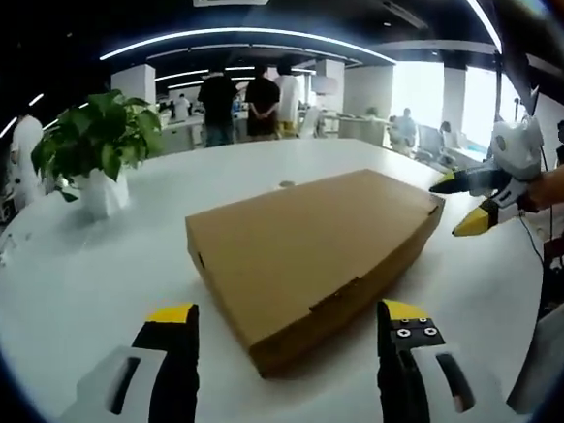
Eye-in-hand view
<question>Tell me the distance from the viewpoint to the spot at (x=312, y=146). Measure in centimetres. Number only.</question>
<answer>92.1</answer>
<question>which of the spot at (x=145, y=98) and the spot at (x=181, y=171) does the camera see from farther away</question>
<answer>spot at (x=145, y=98)</answer>
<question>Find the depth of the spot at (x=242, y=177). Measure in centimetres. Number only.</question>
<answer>55.6</answer>
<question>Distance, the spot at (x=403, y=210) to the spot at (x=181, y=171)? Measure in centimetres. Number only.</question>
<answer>66.0</answer>
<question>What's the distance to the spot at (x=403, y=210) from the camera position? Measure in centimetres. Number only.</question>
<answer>20.2</answer>
